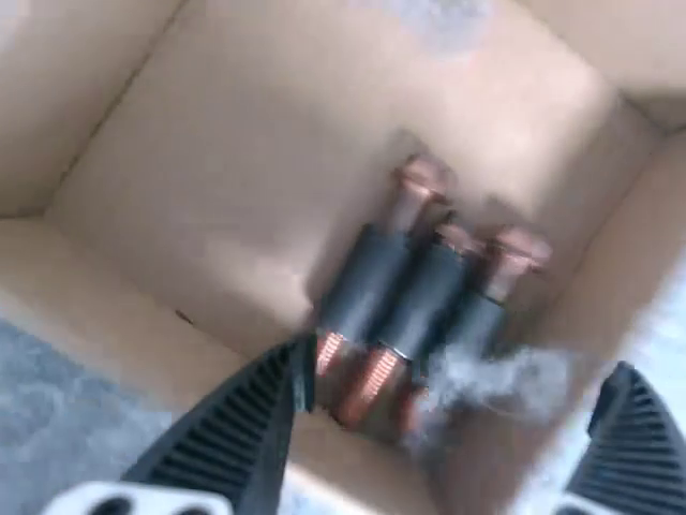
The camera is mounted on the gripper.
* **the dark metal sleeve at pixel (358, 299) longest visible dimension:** 3.6 cm
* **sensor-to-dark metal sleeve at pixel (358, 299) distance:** 15.6 cm
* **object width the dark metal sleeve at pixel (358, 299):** 1.9 cm
